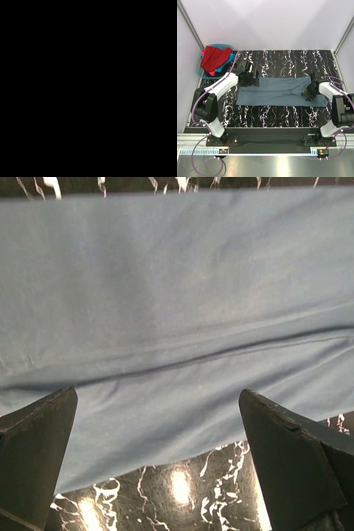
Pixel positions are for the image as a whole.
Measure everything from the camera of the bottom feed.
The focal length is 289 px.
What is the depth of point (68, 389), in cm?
13.8
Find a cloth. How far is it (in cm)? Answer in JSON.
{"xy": [167, 302], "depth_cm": 25.5}
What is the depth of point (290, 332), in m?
0.292
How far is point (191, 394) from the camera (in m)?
0.286
